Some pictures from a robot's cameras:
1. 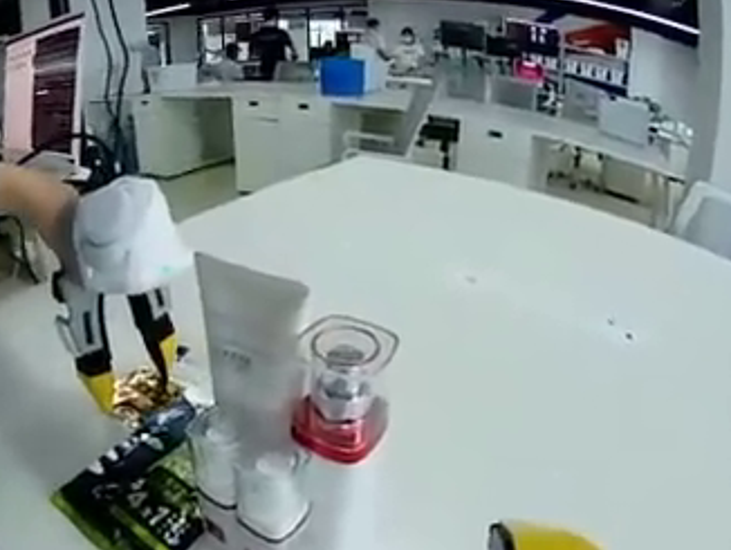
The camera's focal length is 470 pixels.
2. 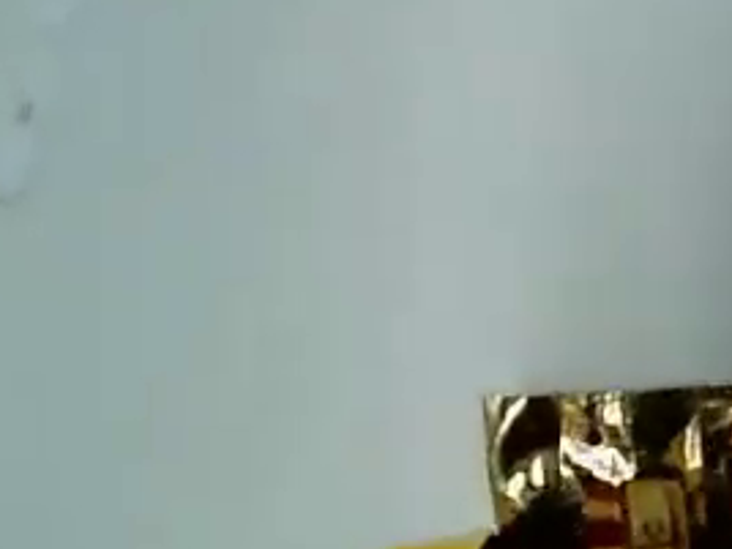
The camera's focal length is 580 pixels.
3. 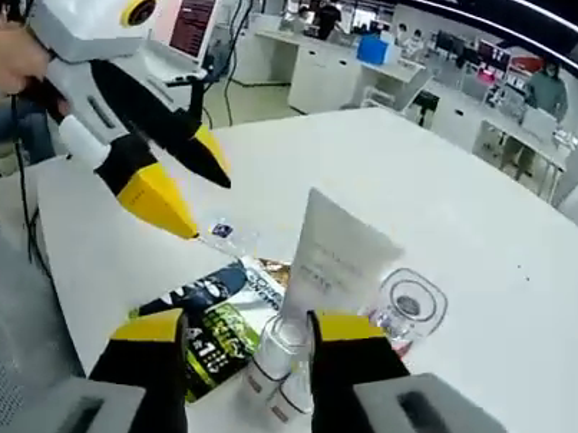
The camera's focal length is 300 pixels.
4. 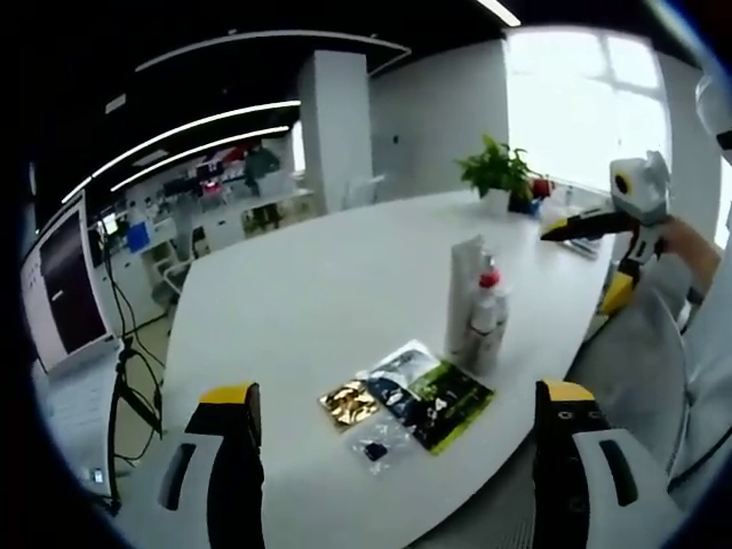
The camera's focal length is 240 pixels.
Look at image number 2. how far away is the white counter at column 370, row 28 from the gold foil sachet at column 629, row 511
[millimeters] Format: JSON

{"value_mm": 153}

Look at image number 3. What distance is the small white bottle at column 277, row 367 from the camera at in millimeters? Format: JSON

{"value_mm": 168}

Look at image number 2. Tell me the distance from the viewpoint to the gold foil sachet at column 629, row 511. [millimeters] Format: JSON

{"value_mm": 108}

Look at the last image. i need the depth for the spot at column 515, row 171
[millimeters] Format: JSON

{"value_mm": 911}

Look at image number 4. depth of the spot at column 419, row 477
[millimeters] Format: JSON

{"value_mm": 195}

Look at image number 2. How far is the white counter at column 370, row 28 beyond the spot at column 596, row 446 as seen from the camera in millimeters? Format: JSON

{"value_mm": 58}

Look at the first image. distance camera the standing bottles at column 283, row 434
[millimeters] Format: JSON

{"value_mm": 201}

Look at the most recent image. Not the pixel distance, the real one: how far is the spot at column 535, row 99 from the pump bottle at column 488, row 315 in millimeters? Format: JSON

{"value_mm": 2538}

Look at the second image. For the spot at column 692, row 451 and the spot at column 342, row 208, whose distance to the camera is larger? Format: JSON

{"value": "spot at column 342, row 208"}

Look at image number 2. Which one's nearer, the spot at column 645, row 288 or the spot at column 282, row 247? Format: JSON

{"value": "spot at column 645, row 288"}

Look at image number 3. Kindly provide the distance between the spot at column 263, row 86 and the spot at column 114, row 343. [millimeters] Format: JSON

{"value_mm": 3876}

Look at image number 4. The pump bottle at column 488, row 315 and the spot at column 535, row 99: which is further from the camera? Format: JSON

{"value": "spot at column 535, row 99"}

